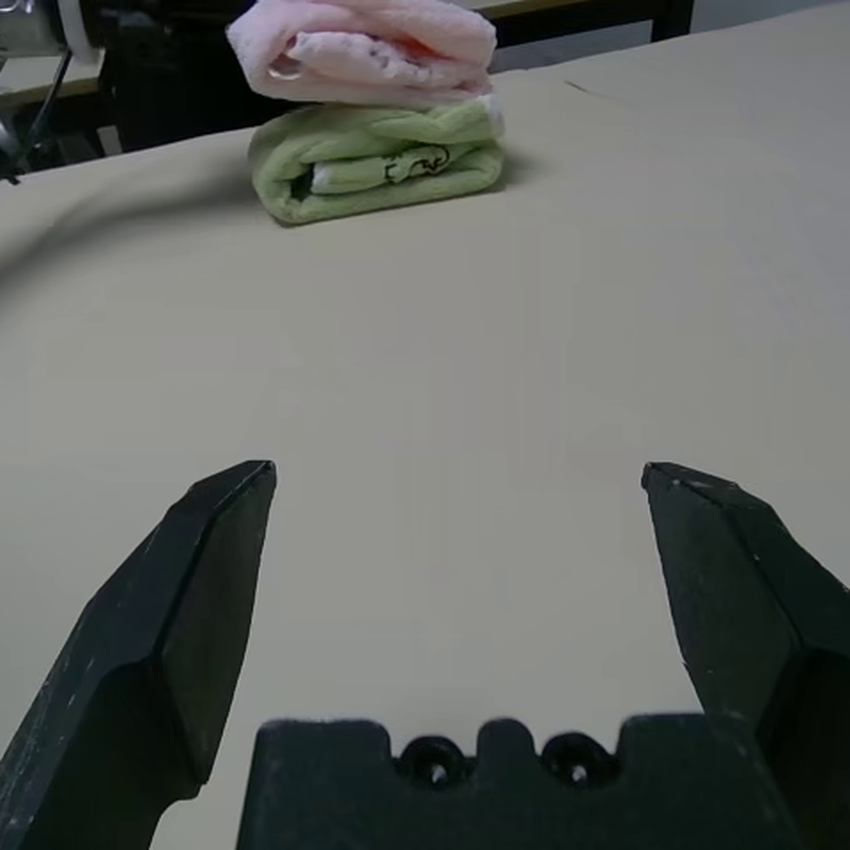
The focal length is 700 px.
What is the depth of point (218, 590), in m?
0.097
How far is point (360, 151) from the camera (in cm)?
45.4
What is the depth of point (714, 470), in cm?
24.7
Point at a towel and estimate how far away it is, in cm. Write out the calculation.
Pixel: (335, 52)
Edges: (236, 54), (491, 54)
Span in the image = 491 - 236 = 255 px
True span ≈ 15.8 cm
Depth = focal length * true span / span in the image = 700 * 15.8 / 255 = 43.4 cm
